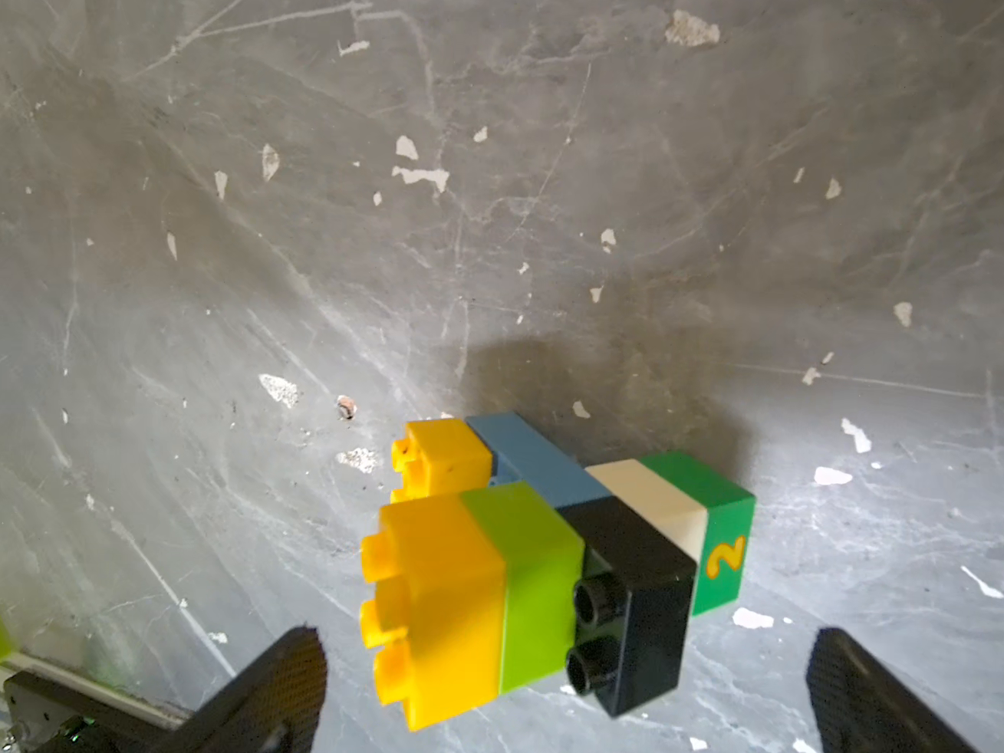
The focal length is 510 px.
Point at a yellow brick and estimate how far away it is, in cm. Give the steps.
Pixel: (433, 564)
Edges: (360, 612), (503, 612)
Size in pixels = 503 - 360 = 143 px
True size ≈ 2.9 cm
Depth = focal length × true size / size in pixels = 510 × 2.9 / 143 = 10.3 cm
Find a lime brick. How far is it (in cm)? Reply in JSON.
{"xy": [541, 548], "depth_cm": 11.2}
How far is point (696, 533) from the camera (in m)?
0.138
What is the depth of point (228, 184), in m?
0.221
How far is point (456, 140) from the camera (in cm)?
18.1
